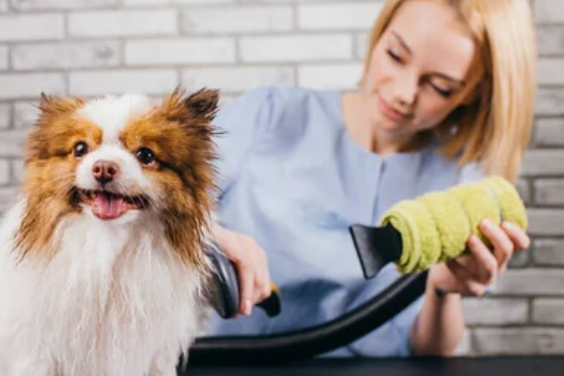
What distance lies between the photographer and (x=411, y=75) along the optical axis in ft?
4.90

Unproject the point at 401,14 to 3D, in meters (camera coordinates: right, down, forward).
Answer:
(0.25, -0.36, 1.56)

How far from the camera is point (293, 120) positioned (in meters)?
1.73

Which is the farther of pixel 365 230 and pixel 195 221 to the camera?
pixel 365 230

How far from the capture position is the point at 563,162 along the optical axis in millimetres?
1884

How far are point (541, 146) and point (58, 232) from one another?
141 centimetres

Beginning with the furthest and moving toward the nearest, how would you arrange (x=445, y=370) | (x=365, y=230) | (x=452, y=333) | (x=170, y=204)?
(x=452, y=333) → (x=445, y=370) → (x=365, y=230) → (x=170, y=204)

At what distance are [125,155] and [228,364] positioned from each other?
0.80 metres

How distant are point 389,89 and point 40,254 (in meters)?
0.90

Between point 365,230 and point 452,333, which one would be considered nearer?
point 365,230

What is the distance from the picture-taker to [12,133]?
1.85m

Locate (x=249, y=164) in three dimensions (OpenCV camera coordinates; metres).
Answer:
(-0.07, -0.05, 1.69)

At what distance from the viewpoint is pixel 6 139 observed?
185 cm

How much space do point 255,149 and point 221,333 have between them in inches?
16.7

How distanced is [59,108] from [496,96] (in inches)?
38.4

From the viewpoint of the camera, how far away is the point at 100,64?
6.01 ft

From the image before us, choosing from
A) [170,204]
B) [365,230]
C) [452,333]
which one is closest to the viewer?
[170,204]

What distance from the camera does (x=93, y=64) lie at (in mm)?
1830

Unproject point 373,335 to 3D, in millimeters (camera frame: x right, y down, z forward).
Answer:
(214, 346, 1752)

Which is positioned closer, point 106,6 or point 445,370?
point 445,370

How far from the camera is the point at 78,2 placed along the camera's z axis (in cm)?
181

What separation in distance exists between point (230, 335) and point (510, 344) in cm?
78

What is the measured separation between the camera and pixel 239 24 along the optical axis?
1829 mm
